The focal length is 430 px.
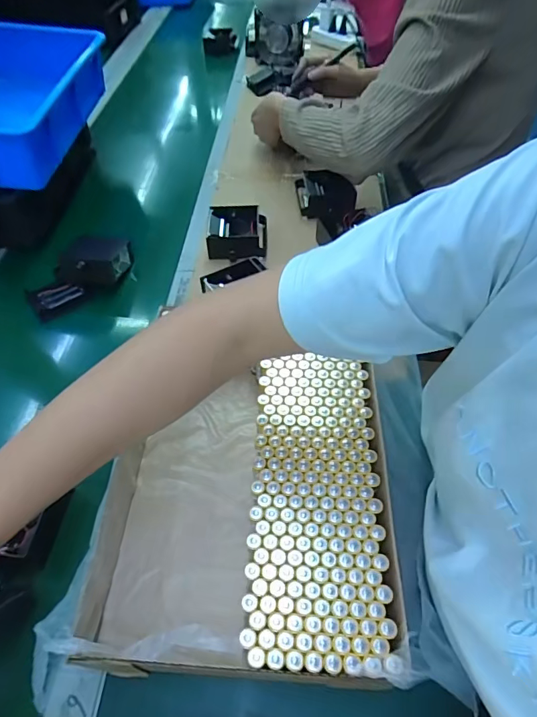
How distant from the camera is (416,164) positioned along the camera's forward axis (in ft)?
2.638

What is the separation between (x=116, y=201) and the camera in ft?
3.277

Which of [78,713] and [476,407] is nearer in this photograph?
[476,407]

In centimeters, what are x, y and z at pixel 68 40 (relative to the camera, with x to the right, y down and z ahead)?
(-36.9, -57.6, 83.0)

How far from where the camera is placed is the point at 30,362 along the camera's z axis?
91.0 centimetres

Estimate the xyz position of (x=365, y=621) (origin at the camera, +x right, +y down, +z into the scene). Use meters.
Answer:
(0.074, 0.204, 0.322)

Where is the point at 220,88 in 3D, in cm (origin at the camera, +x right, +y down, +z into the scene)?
(-15.0, -80.5, 137.6)

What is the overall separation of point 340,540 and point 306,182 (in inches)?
24.01

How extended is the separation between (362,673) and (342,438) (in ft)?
0.638

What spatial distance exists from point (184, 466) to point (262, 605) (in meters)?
0.170

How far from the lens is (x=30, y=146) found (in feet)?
2.044

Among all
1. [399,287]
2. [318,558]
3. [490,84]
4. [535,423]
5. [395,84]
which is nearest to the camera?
[535,423]

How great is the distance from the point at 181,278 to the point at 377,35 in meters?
1.480

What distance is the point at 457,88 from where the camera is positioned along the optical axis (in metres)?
0.668

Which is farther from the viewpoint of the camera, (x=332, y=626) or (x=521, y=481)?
(x=332, y=626)

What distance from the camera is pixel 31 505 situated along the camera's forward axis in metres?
0.304

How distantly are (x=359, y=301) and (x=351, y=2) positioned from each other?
61.92 inches

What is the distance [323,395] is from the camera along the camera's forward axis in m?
0.459

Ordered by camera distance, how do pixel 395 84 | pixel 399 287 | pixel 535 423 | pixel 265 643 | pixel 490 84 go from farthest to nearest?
pixel 490 84
pixel 395 84
pixel 265 643
pixel 399 287
pixel 535 423

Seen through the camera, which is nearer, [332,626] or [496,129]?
[332,626]

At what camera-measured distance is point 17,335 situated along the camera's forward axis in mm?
865

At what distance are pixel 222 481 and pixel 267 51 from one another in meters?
1.161

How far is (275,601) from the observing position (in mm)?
330
